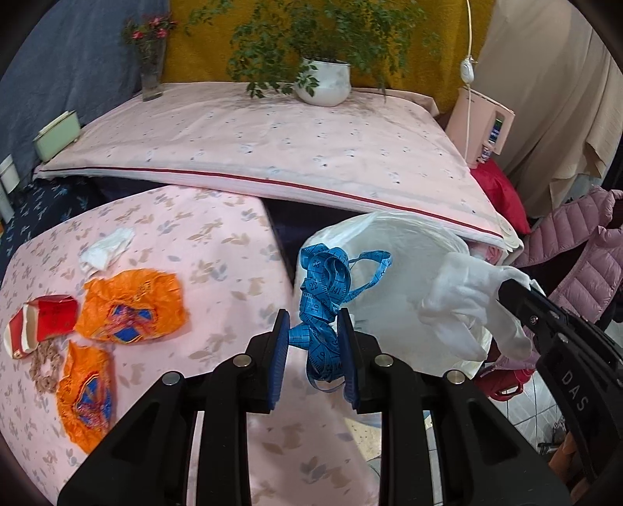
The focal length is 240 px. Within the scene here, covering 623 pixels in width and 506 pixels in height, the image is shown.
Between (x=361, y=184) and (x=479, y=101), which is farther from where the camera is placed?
(x=479, y=101)

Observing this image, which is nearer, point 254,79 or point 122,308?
point 122,308

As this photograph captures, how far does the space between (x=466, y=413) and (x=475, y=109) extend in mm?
756

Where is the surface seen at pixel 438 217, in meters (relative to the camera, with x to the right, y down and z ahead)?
(0.189, -0.053, 0.321)

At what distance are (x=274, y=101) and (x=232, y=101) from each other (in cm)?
12.8

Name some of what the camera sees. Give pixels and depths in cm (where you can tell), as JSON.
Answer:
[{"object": "counter", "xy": [218, 249], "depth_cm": 27.7}, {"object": "bunched blue measuring tape", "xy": [325, 288], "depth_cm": 12.5}, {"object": "red carton", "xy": [43, 319]}]

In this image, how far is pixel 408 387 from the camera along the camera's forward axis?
6.1 centimetres

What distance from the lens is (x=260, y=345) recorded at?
0.089m

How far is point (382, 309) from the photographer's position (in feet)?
1.417

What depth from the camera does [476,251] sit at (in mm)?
354

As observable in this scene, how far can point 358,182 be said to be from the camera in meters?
0.337

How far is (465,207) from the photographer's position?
1.091ft

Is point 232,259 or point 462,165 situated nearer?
point 232,259

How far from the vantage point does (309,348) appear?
0.116 meters

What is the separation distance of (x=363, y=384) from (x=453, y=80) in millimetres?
924

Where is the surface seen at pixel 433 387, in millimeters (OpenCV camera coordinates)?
(41, 46, 64)

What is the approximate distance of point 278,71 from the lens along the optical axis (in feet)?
1.583

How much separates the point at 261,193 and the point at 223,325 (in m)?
0.203
